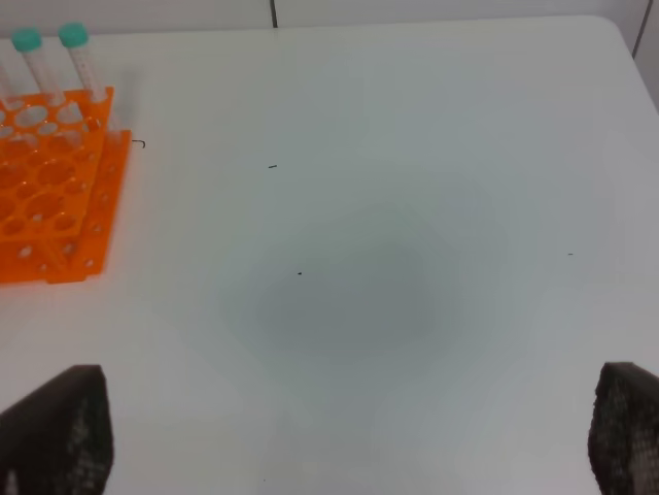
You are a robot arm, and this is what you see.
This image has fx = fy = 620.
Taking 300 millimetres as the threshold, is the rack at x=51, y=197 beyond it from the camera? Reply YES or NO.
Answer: YES
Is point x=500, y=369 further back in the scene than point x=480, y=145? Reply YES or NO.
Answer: NO
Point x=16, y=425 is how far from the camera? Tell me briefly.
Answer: Approximately 93 millimetres.
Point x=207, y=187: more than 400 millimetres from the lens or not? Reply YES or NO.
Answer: YES
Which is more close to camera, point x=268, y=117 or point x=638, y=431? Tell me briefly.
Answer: The nearer one is point x=638, y=431.
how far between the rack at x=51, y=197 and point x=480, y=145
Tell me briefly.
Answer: They're about 357 millimetres apart.
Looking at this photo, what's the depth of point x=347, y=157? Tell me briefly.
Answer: Roughly 555 millimetres from the viewpoint.
